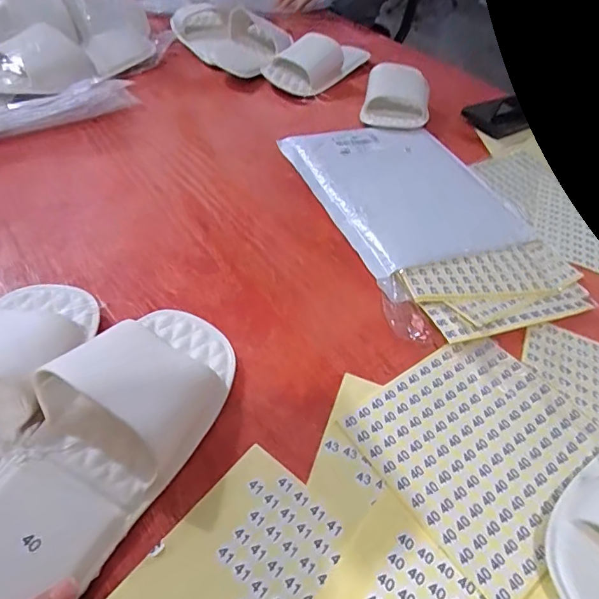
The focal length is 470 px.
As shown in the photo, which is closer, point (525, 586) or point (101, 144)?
point (525, 586)

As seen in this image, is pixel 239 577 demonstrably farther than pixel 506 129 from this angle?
No

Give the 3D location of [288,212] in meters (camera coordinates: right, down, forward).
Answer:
(-0.012, -0.097, 0.522)

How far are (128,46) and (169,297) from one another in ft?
1.846

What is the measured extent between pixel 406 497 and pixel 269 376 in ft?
0.444

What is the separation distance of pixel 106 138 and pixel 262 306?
0.338m

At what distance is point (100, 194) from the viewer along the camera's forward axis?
523 millimetres

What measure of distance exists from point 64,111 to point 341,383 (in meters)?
0.484

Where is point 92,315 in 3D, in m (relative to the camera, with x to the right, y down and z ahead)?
(-0.172, 0.013, 0.386)

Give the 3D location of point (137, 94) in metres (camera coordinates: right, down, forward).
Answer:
(-0.223, -0.282, 0.642)

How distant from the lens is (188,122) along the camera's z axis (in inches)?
25.07

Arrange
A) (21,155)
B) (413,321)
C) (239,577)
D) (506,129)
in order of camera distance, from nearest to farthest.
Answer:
(239,577) < (413,321) < (21,155) < (506,129)

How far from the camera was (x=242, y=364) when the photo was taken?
1.241ft

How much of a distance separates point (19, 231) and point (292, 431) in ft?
1.138

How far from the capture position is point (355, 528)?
0.303m

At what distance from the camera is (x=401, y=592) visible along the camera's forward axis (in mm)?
280

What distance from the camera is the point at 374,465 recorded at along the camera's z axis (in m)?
0.333

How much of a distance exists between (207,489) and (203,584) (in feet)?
0.179

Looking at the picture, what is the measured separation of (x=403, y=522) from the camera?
1.013 ft

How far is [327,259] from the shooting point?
0.472m

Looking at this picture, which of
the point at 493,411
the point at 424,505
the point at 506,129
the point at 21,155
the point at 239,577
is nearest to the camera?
the point at 239,577

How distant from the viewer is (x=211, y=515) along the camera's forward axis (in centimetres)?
30.0

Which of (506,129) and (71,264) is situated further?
(506,129)
